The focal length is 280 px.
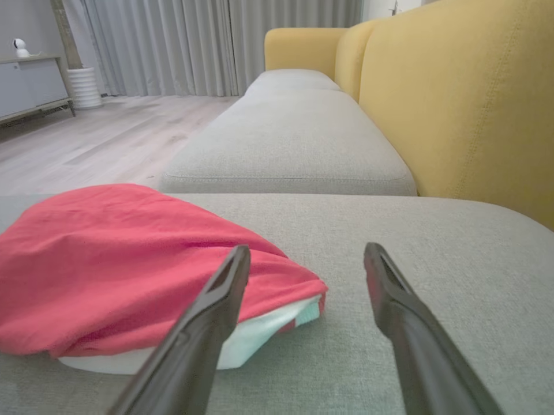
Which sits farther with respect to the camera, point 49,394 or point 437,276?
point 437,276

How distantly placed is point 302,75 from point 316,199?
6.049 ft

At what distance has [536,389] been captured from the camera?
15.4 centimetres

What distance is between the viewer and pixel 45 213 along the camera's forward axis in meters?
0.215

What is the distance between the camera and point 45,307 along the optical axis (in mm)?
180

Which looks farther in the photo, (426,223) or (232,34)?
(232,34)

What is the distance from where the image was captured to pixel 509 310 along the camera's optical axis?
0.684 ft

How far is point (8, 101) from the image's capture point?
211.4 cm

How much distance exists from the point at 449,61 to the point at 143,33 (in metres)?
3.806

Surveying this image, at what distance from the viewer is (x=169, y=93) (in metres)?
3.700

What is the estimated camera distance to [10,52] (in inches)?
96.96

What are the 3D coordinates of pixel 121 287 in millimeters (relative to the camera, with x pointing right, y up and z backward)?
(-101, -52, -189)

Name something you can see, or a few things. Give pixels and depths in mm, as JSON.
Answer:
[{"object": "yellow backrest", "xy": [498, 104], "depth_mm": 434}]

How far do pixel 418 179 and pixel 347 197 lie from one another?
0.312 meters

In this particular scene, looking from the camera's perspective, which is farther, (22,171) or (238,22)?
(238,22)

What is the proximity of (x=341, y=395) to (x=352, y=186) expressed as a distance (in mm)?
440

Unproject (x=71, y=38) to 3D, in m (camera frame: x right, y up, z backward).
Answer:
(-1.957, 1.612, -2.927)

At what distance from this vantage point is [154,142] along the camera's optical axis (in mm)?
1974
